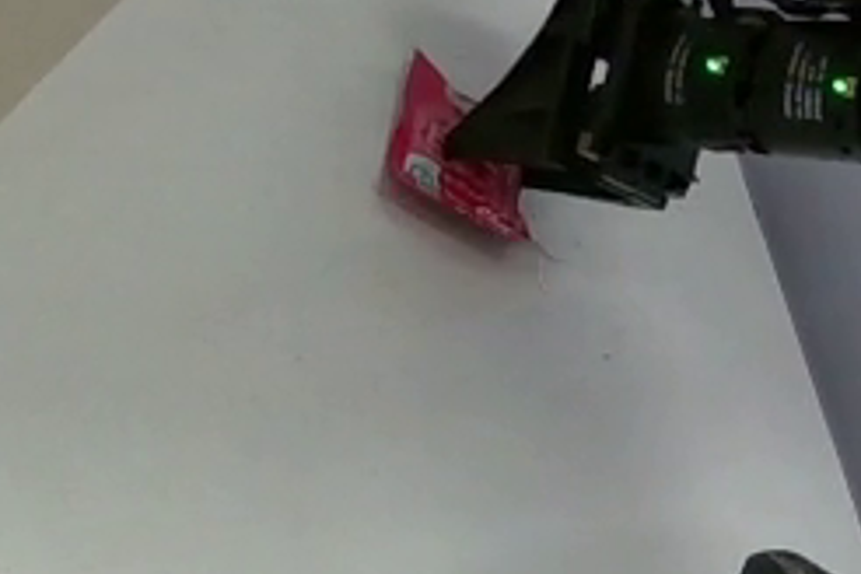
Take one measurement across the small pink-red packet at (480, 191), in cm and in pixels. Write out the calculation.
True size ≈ 8.8 cm
Endpoints: (398, 109), (527, 238)
Size in pixels = √((527 - 398)² + (238 - 109)²) = 182 px
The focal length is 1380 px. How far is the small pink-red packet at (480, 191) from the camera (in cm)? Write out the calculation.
Distance = focal length · true size / size in pixels = 1380 · 8.8 / 182 = 66.7 cm
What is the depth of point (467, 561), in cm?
59.6
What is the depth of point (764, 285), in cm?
84.1
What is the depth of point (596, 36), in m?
0.601
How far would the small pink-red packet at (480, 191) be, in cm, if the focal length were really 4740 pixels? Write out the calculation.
Distance = focal length · true size / size in pixels = 4740 · 8.8 / 182 = 229.2 cm
